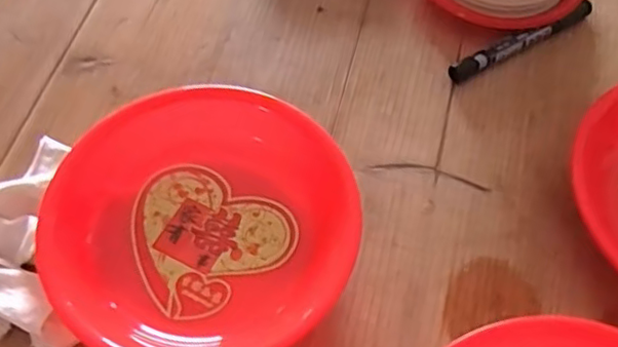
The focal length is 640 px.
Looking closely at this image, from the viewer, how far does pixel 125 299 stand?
38.8cm

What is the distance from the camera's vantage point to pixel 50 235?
1.272ft

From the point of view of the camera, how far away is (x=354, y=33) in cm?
51.8

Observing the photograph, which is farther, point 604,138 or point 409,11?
point 409,11

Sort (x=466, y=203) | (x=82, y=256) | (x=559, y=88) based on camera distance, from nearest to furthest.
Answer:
(x=82, y=256), (x=466, y=203), (x=559, y=88)

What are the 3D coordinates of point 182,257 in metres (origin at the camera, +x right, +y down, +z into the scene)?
(-0.081, 0.054, 0.414)

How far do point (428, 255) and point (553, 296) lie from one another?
83mm

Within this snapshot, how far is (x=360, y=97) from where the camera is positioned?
486 mm

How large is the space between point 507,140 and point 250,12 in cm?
22.7

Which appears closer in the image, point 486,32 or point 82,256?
point 82,256

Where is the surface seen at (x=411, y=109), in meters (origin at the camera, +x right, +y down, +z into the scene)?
(0.076, -0.048, 0.478)

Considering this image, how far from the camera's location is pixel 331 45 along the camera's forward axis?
51.1cm

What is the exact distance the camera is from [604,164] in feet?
1.411

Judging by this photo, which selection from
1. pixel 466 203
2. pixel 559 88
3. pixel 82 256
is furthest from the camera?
pixel 559 88

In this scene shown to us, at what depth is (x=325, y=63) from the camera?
1.649 ft

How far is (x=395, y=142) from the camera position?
46.3 centimetres

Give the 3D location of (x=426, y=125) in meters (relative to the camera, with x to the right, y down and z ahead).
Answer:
(0.086, -0.035, 0.470)

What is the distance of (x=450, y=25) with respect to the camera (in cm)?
52.1

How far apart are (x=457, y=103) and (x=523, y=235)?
0.370 feet

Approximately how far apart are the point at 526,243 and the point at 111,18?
1.199 feet

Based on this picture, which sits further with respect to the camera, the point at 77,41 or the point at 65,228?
the point at 77,41

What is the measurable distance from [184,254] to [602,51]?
359 mm

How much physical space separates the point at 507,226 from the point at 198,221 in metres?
0.207
